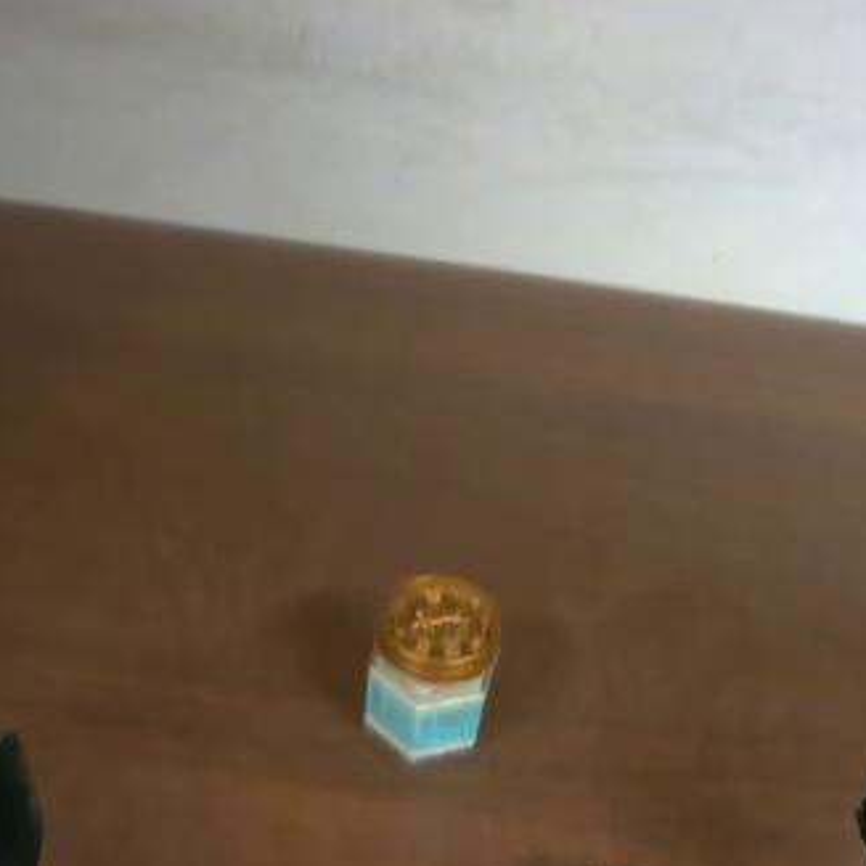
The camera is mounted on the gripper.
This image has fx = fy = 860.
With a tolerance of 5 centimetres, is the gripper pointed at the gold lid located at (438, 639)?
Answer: Nope.
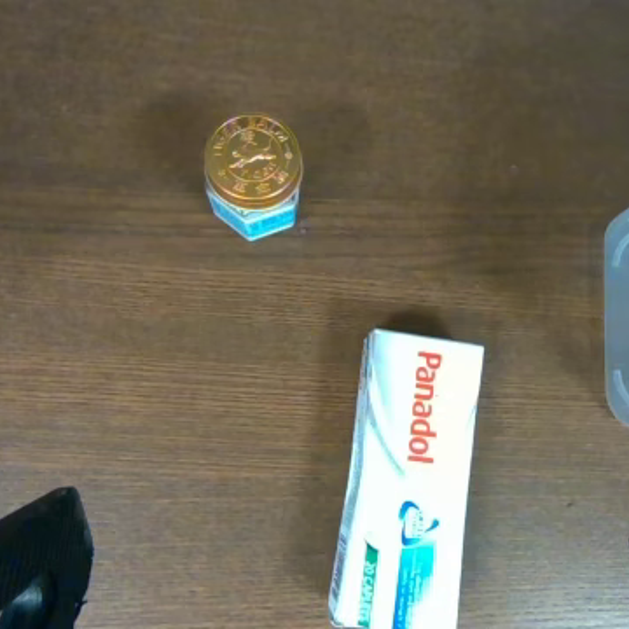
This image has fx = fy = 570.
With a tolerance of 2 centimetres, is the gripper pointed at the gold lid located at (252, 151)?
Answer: Nope.
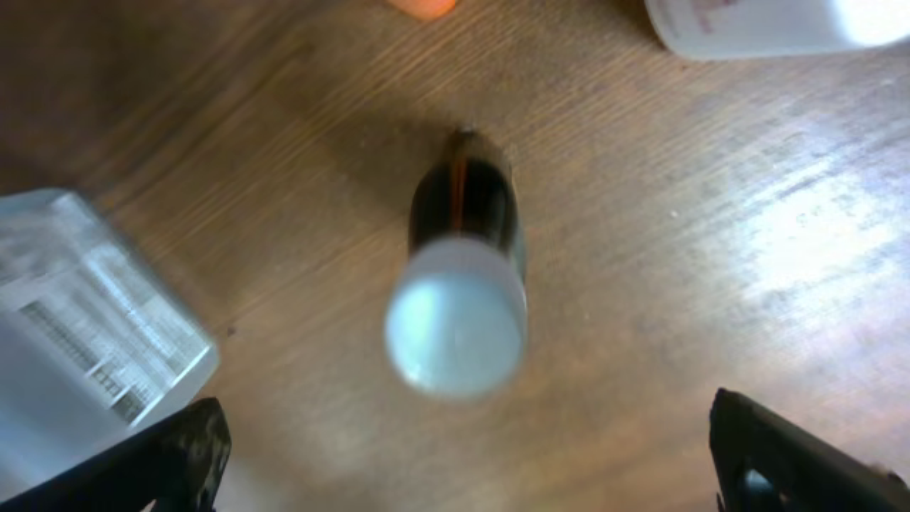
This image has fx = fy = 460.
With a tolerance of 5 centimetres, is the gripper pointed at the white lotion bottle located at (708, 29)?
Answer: Nope.
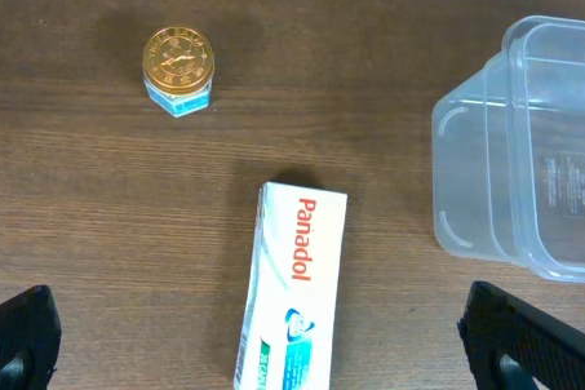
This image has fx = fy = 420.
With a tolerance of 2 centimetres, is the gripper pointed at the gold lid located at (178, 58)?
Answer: Nope.
